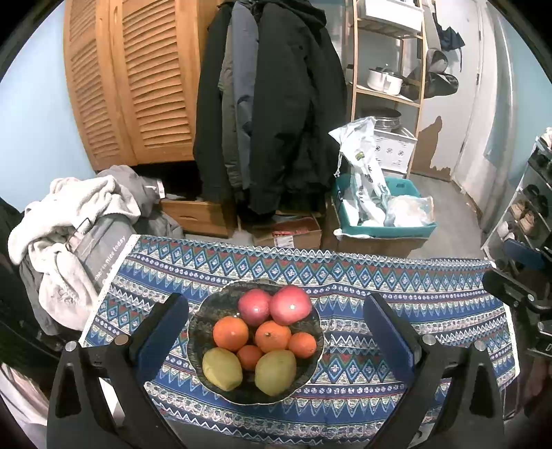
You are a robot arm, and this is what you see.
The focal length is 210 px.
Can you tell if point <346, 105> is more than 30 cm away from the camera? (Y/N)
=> Y
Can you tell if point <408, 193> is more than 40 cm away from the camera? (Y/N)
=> Y
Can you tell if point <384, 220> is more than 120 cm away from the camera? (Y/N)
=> N
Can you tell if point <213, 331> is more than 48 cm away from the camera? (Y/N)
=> N
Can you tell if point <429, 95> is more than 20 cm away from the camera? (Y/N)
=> Y
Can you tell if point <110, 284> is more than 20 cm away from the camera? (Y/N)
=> Y
